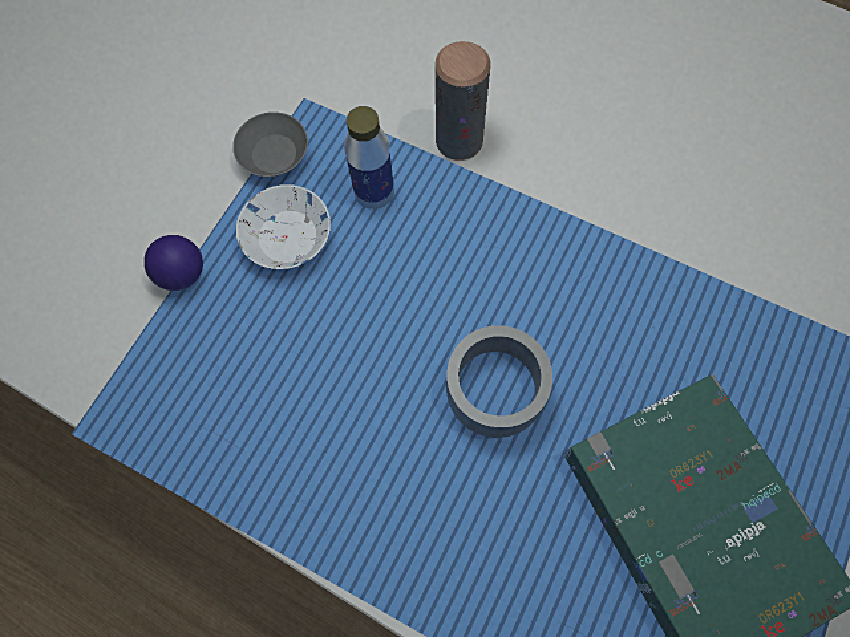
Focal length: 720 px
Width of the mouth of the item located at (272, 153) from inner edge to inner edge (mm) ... 79 millimeters
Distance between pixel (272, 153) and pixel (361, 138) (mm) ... 172 millimeters
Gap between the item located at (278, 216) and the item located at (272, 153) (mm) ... 15 millimeters
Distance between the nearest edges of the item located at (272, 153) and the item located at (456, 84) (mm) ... 139 millimeters
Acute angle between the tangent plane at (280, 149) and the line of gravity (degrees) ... 90 degrees
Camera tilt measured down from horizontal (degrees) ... 70 degrees
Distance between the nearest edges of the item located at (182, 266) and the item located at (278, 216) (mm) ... 39 millimeters
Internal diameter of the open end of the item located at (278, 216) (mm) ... 93 millimeters
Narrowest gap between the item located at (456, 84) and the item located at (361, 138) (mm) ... 64 millimeters
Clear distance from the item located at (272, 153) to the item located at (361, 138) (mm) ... 58 millimeters
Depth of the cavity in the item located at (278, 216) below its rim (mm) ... 23 millimeters
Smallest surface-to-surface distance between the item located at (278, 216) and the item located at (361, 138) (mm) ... 36 millimeters
